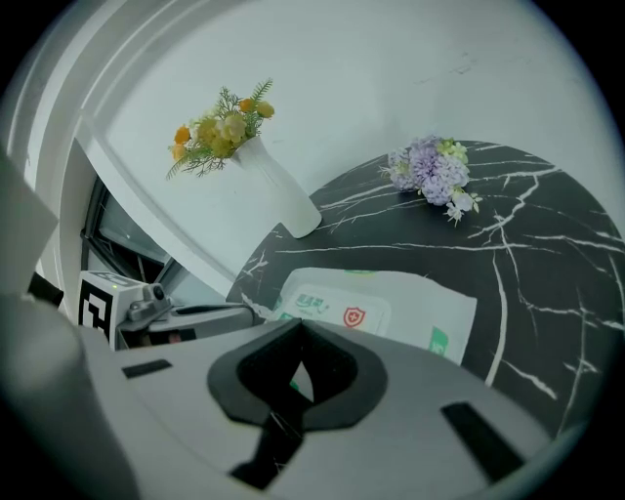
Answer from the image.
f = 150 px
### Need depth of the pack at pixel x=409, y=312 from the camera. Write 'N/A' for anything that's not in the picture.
0.087 metres

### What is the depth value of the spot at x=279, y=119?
0.408 metres

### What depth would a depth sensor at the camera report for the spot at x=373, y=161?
0.436 metres

